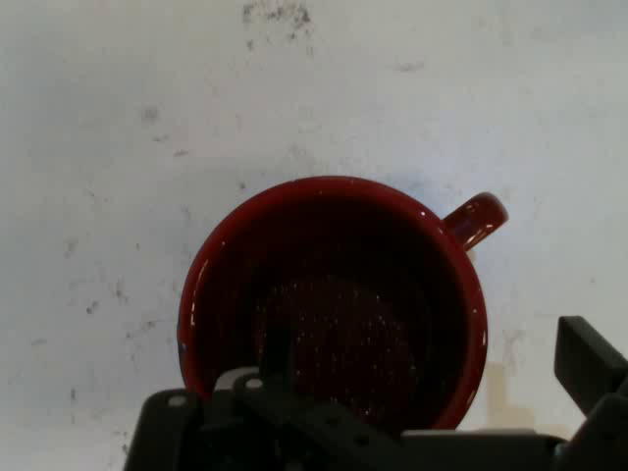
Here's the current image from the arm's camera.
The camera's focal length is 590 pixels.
Q1. Does pixel (227, 232) or pixel (133, 67) sit farther from the camera? Reply in plain English.
A1. Pixel (133, 67), by depth.

Q2. Would you say pixel (573, 299) sits under 70 centimeters away from the camera? Yes or no?
A2. yes

Q3. Say the depth of pixel (123, 62). (in centimetres) No need to be exact. Reply in plain English.
A3. 32 centimeters from the camera.

Q4. What's the z-distance of pixel (504, 96) from the camera? (in centimetres) No need to be exact. Reply in plain English.
A4. It's about 29 centimeters away.

Q5. I need the actual distance from pixel (276, 104) to pixel (504, 96), not the on-screen one. (in centimetres) No need to be exact. Reply in plain English.
A5. Around 11 centimeters, point to point.

